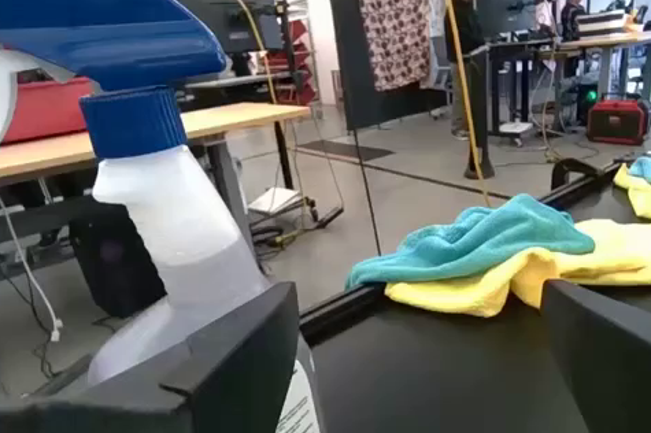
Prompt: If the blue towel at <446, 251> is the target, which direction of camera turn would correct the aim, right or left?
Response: right

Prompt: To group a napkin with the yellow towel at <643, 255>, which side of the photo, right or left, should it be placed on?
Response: right

